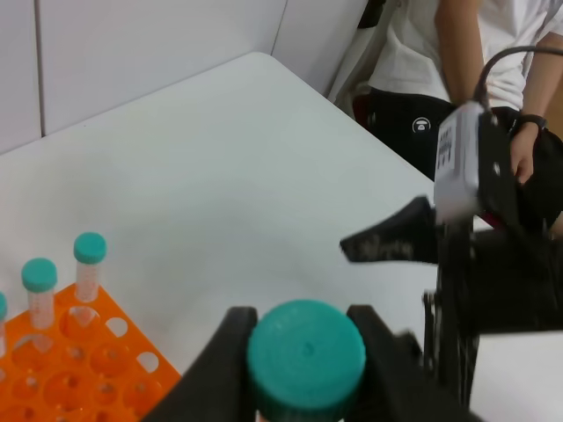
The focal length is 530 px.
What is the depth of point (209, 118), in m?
0.60
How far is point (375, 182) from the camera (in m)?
0.62
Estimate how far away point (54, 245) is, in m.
0.44
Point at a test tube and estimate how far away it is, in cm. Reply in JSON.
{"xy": [89, 245], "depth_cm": 33.8}
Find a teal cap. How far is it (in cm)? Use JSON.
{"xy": [305, 355], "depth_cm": 9.4}
